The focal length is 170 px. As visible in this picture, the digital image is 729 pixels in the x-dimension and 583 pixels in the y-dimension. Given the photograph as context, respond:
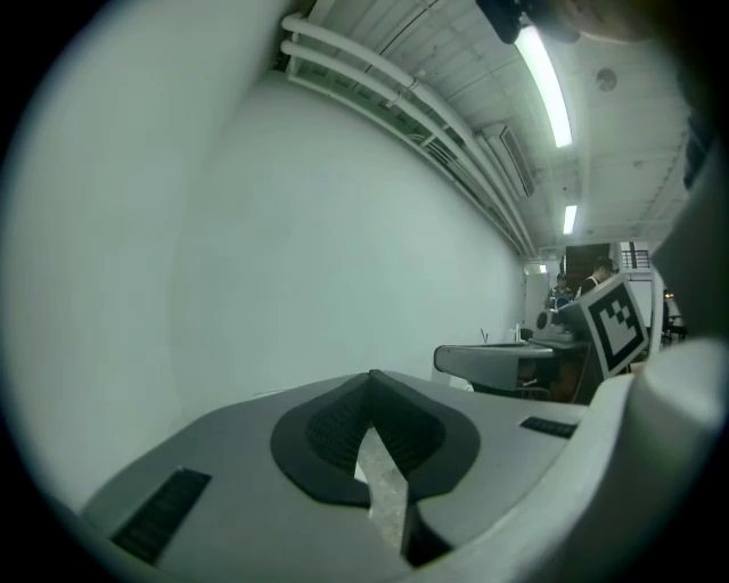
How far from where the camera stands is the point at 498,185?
137.1cm

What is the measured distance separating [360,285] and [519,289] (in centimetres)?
395.4

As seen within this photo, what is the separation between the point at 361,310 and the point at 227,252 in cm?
78.6

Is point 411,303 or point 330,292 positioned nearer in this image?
point 330,292

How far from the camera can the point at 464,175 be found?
1.521m

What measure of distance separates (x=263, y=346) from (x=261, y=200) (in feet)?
2.422

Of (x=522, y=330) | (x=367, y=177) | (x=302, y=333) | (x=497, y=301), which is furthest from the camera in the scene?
(x=497, y=301)

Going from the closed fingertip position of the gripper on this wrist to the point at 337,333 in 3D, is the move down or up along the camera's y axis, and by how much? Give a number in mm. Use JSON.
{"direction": "down", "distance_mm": 195}

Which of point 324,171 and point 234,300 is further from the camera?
point 324,171

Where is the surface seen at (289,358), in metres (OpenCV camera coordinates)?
(-0.388, 0.357, 0.819)

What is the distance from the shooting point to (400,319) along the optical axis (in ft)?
3.914

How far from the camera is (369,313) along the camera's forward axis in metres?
1.066

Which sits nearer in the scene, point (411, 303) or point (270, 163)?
point (270, 163)

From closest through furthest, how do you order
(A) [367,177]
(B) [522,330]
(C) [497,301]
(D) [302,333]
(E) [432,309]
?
(D) [302,333], (A) [367,177], (E) [432,309], (B) [522,330], (C) [497,301]

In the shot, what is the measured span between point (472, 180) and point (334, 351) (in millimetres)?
2186

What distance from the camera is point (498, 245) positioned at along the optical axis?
2.269 m

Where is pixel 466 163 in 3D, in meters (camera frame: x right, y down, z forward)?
(0.949, -1.181, 1.247)

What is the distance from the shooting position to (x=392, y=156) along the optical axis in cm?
118.8

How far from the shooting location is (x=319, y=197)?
35.53 inches

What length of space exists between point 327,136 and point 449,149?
43.78 inches

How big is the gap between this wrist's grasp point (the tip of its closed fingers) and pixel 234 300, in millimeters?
848

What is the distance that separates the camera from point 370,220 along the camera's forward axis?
107.6 centimetres

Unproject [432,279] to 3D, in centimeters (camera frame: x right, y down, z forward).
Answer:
(56.5, -8.6, 137.5)

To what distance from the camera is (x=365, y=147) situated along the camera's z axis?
1058 millimetres

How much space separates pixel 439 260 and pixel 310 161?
1.241 meters

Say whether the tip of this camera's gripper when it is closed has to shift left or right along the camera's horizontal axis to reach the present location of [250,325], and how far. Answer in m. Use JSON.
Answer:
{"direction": "left", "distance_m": 0.556}

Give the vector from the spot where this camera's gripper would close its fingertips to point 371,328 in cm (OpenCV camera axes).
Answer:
(3.9, 19.3, 96.3)
